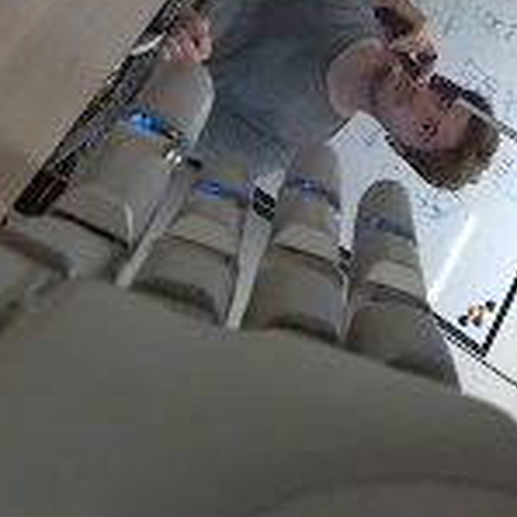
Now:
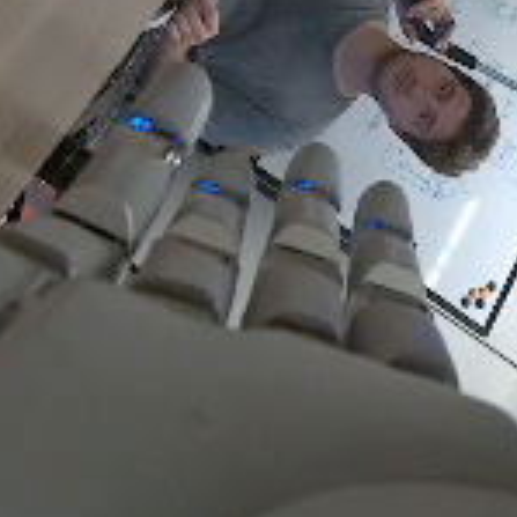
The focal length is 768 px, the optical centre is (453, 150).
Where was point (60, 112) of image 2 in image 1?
[37, 143]
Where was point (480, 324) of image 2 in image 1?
[478, 342]
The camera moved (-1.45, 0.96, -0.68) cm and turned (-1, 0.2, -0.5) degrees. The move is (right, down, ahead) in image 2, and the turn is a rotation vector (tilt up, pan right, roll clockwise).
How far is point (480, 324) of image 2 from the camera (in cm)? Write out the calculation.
Same point in image 1: (478, 342)
Lens distortion: small, but non-square pixels can throw off triangulation
Estimated depth ≈ 220.7 cm
